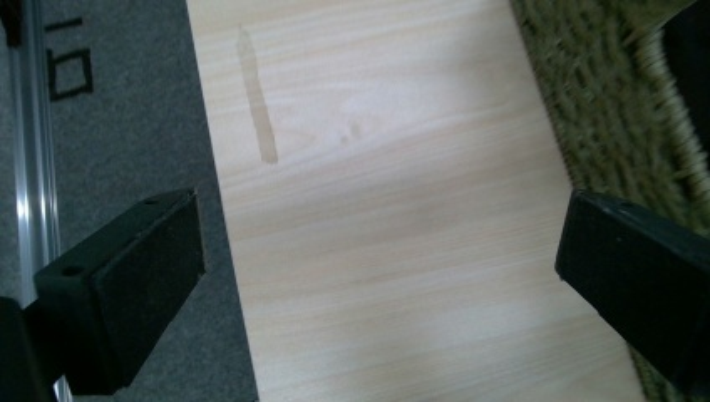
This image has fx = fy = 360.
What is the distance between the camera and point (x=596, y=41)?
About 6.4 inches from the camera.
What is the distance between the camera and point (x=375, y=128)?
About 8.4 inches from the camera.
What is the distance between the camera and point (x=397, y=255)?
About 8.0 inches from the camera.
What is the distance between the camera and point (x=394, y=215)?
About 8.1 inches from the camera.
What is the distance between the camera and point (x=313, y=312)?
About 7.9 inches from the camera.
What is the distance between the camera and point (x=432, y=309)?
About 7.8 inches from the camera.
